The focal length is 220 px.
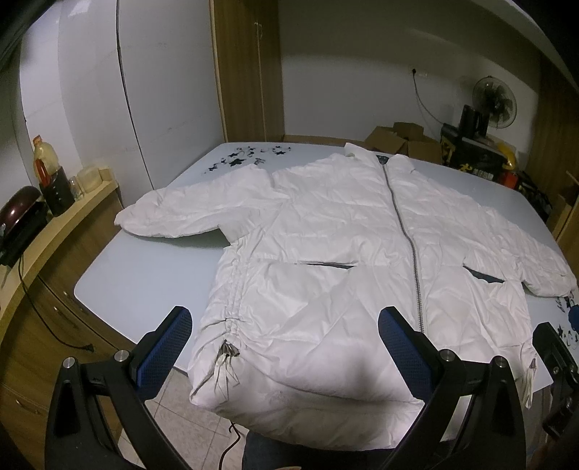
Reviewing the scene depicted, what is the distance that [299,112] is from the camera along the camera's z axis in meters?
2.253

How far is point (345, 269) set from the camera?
0.416 m

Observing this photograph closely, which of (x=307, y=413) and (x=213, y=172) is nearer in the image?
(x=307, y=413)

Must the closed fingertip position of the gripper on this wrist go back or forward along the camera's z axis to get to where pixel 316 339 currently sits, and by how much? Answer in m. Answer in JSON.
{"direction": "forward", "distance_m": 0.167}

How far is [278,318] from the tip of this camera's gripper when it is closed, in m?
0.214

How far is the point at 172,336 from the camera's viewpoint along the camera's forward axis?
0.088m

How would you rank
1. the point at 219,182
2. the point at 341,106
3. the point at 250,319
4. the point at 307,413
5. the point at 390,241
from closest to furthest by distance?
the point at 307,413, the point at 250,319, the point at 390,241, the point at 219,182, the point at 341,106

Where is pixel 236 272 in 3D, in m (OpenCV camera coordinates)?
(-0.094, 0.052, 0.396)

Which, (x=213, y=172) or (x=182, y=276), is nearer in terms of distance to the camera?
(x=182, y=276)

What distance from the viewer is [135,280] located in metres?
0.393

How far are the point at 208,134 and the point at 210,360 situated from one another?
103.3cm

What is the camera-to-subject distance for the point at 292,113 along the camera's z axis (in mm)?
2272

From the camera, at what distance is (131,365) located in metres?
0.060

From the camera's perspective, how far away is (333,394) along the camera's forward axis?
0.799ft

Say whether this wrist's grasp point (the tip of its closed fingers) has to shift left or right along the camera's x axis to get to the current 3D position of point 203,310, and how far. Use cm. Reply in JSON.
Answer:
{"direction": "left", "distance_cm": 14.3}

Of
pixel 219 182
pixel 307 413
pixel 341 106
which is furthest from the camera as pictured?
pixel 341 106

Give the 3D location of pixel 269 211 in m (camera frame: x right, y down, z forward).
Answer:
(-0.046, -0.079, 0.543)

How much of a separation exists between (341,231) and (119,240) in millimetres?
587

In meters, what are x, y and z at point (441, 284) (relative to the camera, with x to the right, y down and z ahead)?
(0.323, 0.086, 0.385)

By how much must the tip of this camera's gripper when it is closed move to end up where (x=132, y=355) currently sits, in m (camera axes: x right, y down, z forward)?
(-0.063, 0.011, -0.065)

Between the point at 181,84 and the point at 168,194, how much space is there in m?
0.515

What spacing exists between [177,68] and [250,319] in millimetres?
968

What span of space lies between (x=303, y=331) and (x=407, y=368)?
0.245 metres

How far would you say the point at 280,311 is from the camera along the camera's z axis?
0.338 meters

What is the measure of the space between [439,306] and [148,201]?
798 mm

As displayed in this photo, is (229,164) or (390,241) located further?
(229,164)

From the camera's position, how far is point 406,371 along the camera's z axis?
7.7 cm
